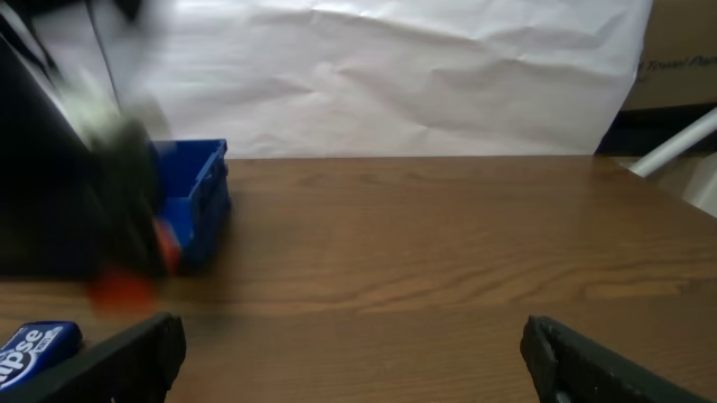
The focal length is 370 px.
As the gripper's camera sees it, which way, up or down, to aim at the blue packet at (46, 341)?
down

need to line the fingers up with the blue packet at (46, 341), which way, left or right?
left

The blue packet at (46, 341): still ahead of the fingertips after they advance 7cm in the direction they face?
yes

